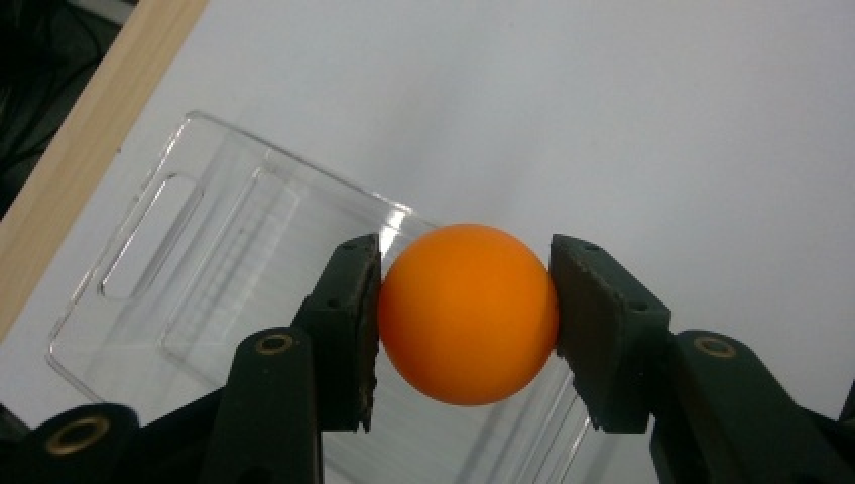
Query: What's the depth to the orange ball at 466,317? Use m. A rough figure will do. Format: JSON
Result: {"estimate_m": 0.08}
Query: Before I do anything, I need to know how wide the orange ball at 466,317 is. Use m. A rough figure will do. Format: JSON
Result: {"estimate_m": 0.03}
